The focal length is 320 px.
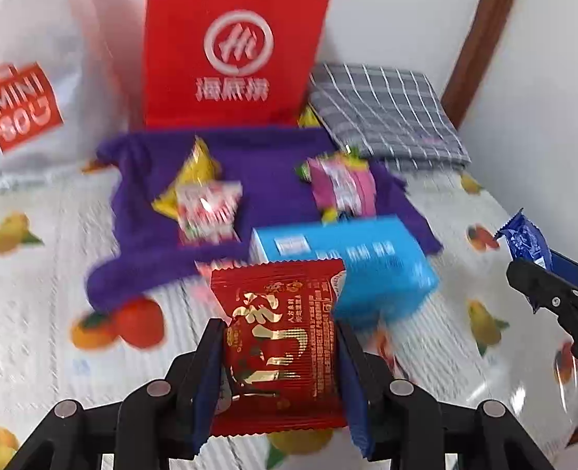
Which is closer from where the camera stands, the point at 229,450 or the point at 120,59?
the point at 229,450

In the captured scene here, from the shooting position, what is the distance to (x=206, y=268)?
26.6 cm

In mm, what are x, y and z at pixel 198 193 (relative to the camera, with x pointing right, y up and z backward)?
(-87, 40, -300)

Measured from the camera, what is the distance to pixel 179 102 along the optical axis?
372mm

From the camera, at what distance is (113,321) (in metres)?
0.23

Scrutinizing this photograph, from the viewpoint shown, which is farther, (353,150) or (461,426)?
(353,150)

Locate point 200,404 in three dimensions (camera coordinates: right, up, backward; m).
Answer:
(-0.023, -0.045, -0.074)

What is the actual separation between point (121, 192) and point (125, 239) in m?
0.07

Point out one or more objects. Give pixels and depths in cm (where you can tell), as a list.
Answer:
- white Miniso bag (14, 78)
- red paper bag (232, 40): 33.3 cm
- red snack packet (282, 348): 10.3 cm
- folded grey checked cloth (388, 115): 53.0 cm
- purple towel (268, 192): 38.4 cm
- blue tissue pack (361, 270): 25.3 cm

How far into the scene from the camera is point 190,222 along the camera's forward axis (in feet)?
0.96

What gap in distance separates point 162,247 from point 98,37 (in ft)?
0.89

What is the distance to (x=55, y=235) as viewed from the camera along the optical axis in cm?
27.2

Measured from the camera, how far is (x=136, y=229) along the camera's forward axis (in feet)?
0.88

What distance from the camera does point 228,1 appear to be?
0.958 feet

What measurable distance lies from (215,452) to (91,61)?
0.39 m

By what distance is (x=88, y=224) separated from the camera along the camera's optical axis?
293mm

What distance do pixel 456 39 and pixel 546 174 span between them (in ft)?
1.22

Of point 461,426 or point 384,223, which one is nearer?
point 461,426
